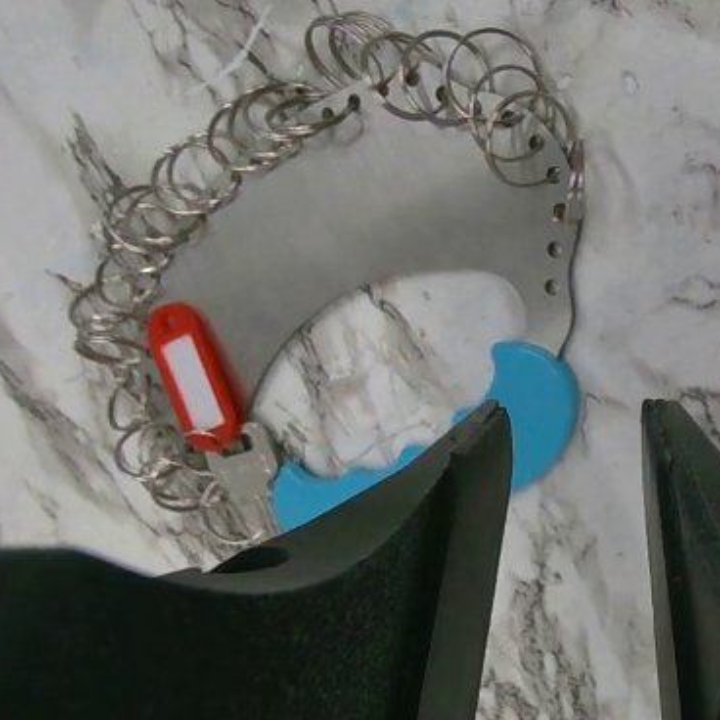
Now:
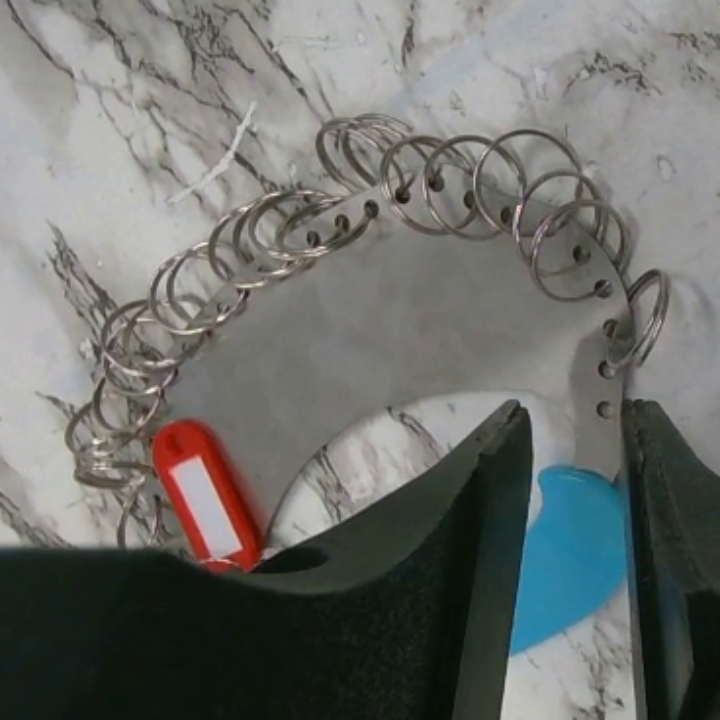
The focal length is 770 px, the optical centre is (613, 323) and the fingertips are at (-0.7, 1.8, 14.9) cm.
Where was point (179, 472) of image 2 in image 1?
[169, 350]
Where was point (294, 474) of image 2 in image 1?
[275, 352]
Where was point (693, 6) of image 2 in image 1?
out of view
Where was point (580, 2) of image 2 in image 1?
out of view
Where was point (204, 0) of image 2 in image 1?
out of view
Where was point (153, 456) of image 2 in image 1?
[147, 336]
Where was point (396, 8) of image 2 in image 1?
out of view
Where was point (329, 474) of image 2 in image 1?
[311, 355]
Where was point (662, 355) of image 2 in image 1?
[615, 252]
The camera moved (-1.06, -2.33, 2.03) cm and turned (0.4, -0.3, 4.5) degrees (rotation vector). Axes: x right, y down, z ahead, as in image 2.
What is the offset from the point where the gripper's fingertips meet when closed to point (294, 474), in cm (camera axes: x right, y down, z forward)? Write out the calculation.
In image 1: (275, 352)
Lens distortion: small
With the camera's turn undone = (275, 352) rotated by (-0.4, 0.3, -4.5) degrees = (283, 384)
Parallax in y = 384 − 474 = -90 px
Pixels from centre = 384 − 323 = 61 px
Depth = (focal length × move down − pixels from centre × move ahead) / parallax = (770 × (-2.33) − 61 × 2.03) / (-90) = (-1794.1 − 123.83) / (-90) = -1917.93 / (-90) = 21.3 cm
Right of the camera = (x − centre x) × depth / focal length = (294 − 613) × 21.3 / 770 = -8.8 cm
Down from the camera = (y − centre y) × depth / focal length = (474 − 323) × 21.3 / 770 = 4.2 cm
From the fingertips = (right, down, depth) − fingertips = (-8.8, 4.2, 21.3) − (-0.7, 1.8, 14.9) = (-8.1, 2.4, 6.4) cm
Would closing now pinch that exact spot? no
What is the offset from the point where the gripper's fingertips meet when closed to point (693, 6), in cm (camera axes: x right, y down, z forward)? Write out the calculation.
In image 1: out of view, so can't triangulate
Estimated depth ≈ 15.4 cm
Right of the camera = (x − centre x) × depth / focal length = (693 − 613) × 15.4 / 770 = 1.6 cm
Down from the camera = (y − centre y) × depth / focal length = (6 − 323) × 15.4 / 770 = -6.3 cm
From the fingertips = (right, down, depth) − fingertips = (1.6, -6.3, 15.4) − (-0.7, 1.8, 14.9) = (2.3, -8.1, 0.5) cm
Would closing now pinch that exact spot? no
